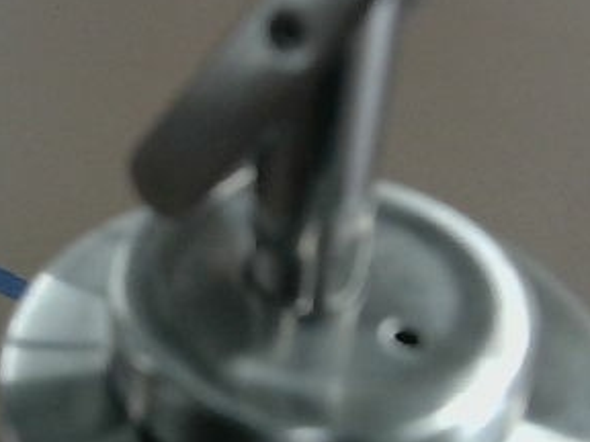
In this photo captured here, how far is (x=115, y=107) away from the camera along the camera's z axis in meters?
0.429

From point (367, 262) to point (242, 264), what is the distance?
1.8 cm

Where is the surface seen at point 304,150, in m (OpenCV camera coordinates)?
(0.001, -0.009, 0.123)

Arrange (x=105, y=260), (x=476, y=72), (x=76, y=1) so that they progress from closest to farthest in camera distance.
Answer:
1. (x=105, y=260)
2. (x=476, y=72)
3. (x=76, y=1)

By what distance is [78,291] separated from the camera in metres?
0.156

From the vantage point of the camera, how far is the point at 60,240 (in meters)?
0.347

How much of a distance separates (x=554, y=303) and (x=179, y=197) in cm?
6.7

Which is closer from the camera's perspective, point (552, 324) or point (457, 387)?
point (457, 387)

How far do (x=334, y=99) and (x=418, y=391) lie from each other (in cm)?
3.9

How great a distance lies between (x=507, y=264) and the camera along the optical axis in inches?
5.67

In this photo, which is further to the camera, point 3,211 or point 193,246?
point 3,211

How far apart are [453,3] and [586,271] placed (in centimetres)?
23.8

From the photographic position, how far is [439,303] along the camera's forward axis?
0.136 metres

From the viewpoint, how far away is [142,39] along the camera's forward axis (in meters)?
0.484

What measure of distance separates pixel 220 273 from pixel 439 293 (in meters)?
0.032

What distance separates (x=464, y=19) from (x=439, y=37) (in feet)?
0.101

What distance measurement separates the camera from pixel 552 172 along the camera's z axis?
41.5 centimetres

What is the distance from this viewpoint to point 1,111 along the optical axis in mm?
417

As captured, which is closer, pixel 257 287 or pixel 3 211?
pixel 257 287

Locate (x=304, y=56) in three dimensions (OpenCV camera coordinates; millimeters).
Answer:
(1, -20, 114)

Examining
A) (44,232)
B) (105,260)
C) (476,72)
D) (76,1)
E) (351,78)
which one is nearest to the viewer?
(351,78)

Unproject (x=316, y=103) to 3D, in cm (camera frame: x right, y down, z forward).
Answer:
(0.3, -1.5, 11.9)

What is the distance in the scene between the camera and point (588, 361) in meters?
0.152
